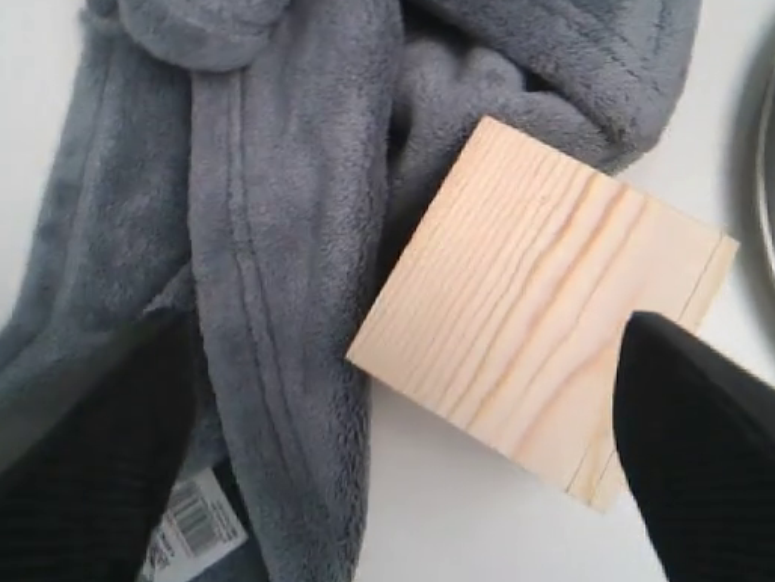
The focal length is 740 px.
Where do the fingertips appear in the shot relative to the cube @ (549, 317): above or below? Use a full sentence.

The fingertips appear below the cube @ (549, 317) in the shot.

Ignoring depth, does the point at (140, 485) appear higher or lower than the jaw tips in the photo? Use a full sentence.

The point at (140, 485) is lower in the photo.

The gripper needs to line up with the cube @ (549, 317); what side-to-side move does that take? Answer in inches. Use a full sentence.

The lateral move that lines the hand up with the cube @ (549, 317) is 1.6 in right.

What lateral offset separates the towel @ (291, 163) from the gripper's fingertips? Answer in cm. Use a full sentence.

To line the gripper up with the towel @ (291, 163), it needs to move 3.5 cm left.

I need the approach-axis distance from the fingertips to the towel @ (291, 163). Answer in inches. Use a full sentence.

The forward distance from the fingertips along the approach axis to the towel @ (291, 163) is 5.5 in.

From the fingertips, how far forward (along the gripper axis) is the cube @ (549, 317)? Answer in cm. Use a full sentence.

The approach-axis offset between the TCP and the cube @ (549, 317) is 7.8 cm.

